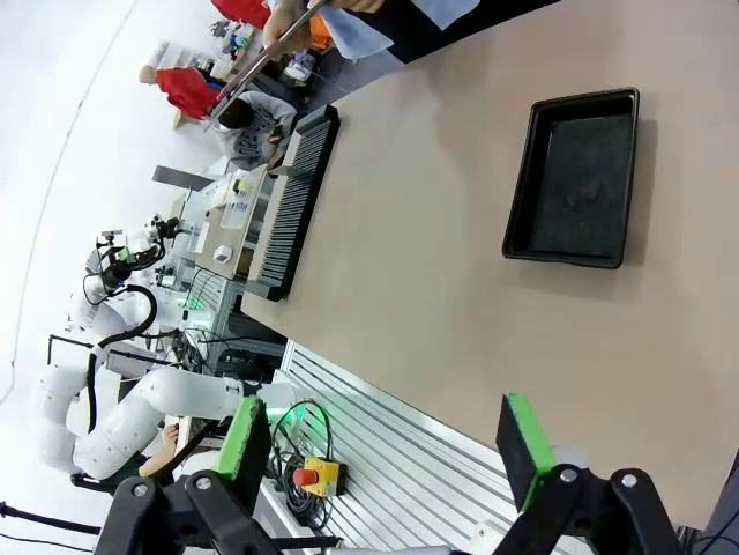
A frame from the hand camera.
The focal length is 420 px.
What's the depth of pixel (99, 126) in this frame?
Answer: Depth: 365 cm.
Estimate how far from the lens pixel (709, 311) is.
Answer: Its depth is about 26 cm.
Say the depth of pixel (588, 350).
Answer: It's 35 cm away.
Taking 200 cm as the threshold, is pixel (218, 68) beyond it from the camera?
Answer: Yes.
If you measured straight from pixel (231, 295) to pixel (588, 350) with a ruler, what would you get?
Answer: Roughly 194 cm.
